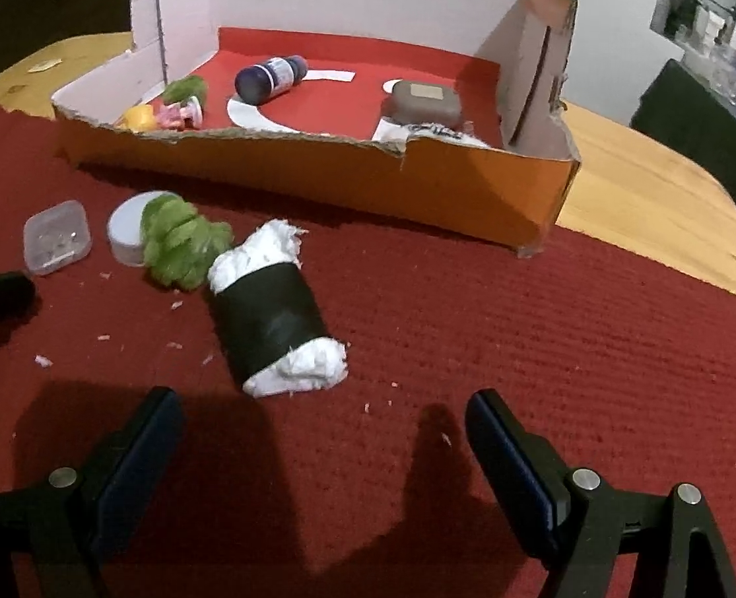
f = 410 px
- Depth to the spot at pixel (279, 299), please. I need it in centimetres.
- 12.6 centimetres.
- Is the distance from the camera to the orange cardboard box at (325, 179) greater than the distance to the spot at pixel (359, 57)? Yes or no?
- No.
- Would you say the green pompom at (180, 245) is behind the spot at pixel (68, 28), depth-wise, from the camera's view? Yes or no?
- No.
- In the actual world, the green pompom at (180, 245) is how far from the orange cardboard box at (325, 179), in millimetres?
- 64 millimetres.
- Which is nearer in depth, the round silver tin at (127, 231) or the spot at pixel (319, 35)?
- The round silver tin at (127, 231).
